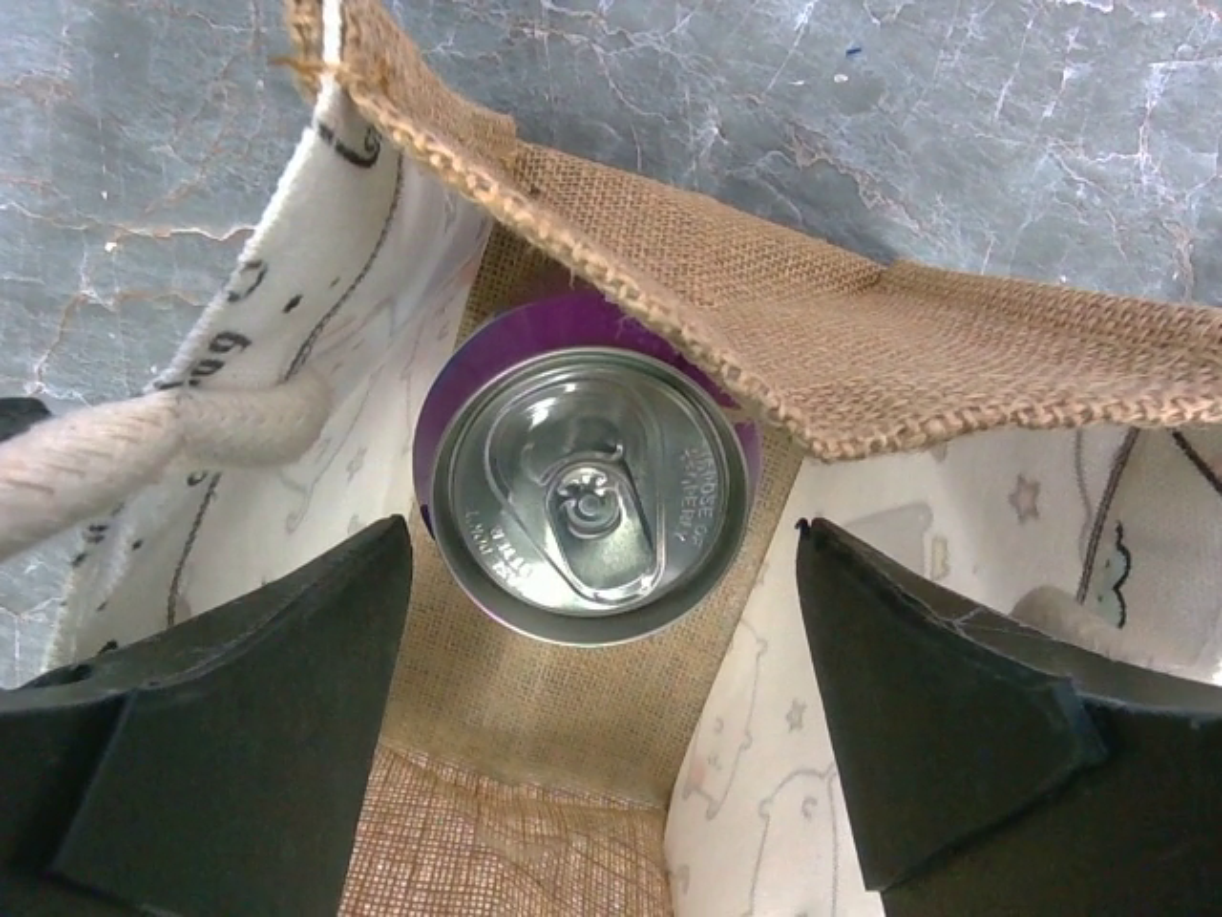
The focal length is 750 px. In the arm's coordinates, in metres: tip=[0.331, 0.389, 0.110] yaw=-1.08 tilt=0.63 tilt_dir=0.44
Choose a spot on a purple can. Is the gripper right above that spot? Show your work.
Purple can: at (587, 467)
Spot straight below the gripper: (601, 545)
Error right in the image: about -0.004 m
Error up in the image: about 0.022 m
Image right, in the arm's axes = (cos(yaw), sin(yaw)) = (cos(-1.08), sin(-1.08)) = (0.471, -0.882)
Image up, in the arm's axes = (-sin(yaw), cos(yaw)) = (0.882, 0.471)
Move = error right * image right + error up * image up = -0.004 * (0.471, -0.882) + 0.022 * (0.882, 0.471) = (0.018, 0.014) m
Goal = tip + move = (0.331, 0.389) + (0.018, 0.014) = (0.349, 0.403) m
Distance to move = sqrt(0.018^2 + 0.014^2) = 0.023 m
Lined up (within 0.02 m)? 0.023 >= 0.02, so no
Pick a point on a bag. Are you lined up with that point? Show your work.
Bag: at (548, 778)
Spot straight below the gripper: (601, 545)
Error right in the image: about -0.017 m
Error up in the image: about -0.134 m
Image right, in the arm's axes = (cos(yaw), sin(yaw)) = (cos(-1.08), sin(-1.08)) = (0.471, -0.882)
Image up, in the arm's axes = (-sin(yaw), cos(yaw)) = (0.882, 0.471)
Move = error right * image right + error up * image up = -0.017 * (0.471, -0.882) + (-0.134) * (0.882, 0.471) = (-0.126, -0.048) m
Goal = tip + move = (0.331, 0.389) + (-0.126, -0.048) = (0.205, 0.341) m
Distance to move = sqrt((-0.126)^2 + (-0.048)^2) = 0.135 m
Lined up (within 0.02 m)? 0.135 >= 0.02, so no
